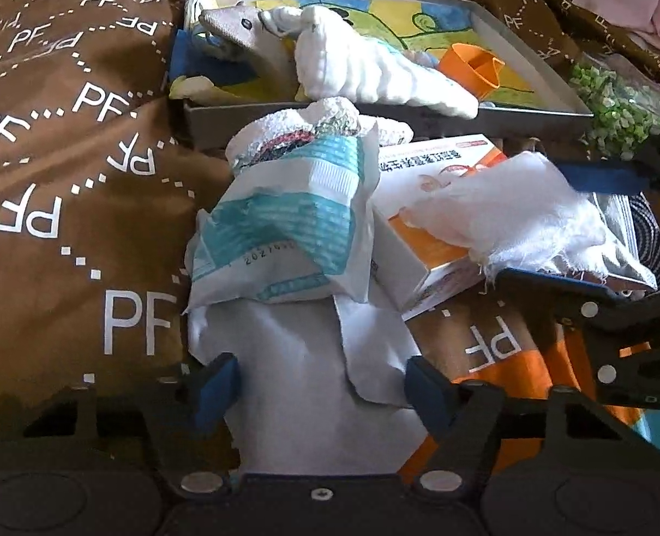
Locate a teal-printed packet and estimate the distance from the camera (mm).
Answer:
(285, 229), 148 mm

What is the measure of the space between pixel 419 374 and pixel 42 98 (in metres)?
0.232

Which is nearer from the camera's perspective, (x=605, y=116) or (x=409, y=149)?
(x=409, y=149)

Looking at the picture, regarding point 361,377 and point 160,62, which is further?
point 160,62

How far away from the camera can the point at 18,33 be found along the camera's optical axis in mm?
224

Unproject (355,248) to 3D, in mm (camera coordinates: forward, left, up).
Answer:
(149, -9, 7)

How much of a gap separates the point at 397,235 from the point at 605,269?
0.405ft

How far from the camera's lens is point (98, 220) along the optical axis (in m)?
0.165

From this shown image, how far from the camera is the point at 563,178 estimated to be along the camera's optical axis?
0.169 m

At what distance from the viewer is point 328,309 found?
0.536ft

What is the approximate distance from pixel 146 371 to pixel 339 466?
0.259 feet

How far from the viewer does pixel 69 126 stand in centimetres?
17.9

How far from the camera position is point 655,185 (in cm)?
15.7

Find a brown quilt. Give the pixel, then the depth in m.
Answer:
(45, 174), 0.152 m

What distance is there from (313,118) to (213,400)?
0.429ft

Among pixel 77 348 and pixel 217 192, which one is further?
pixel 217 192

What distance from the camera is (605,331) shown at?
0.125 metres

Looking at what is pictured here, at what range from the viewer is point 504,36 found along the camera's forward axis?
405mm

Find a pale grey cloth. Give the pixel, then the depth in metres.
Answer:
(312,371), 0.149 metres

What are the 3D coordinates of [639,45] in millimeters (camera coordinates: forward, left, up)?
(420, -478, 341)
